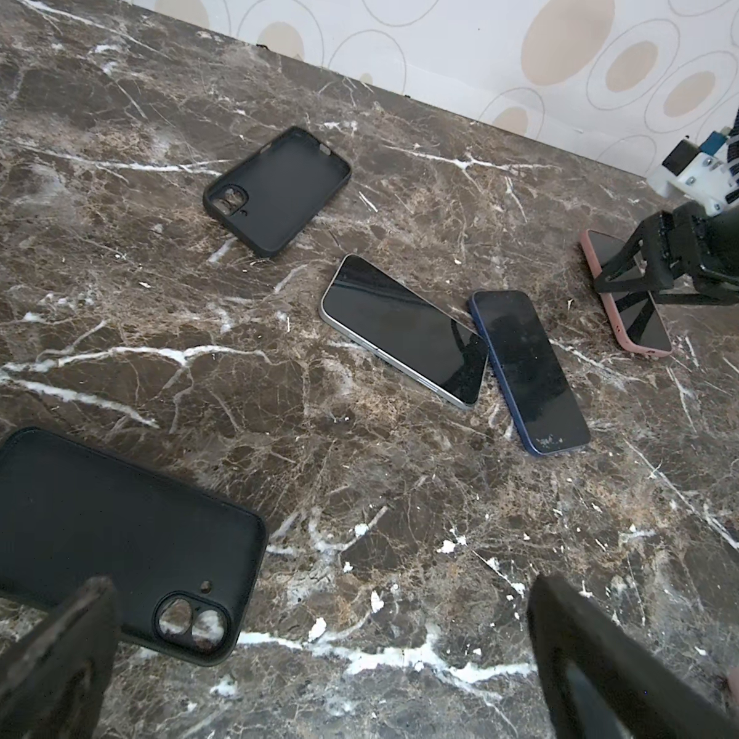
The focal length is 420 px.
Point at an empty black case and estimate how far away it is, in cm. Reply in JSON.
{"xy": [276, 188], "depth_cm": 36.3}
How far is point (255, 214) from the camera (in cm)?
34.3
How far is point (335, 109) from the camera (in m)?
0.45
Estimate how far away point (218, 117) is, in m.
0.38
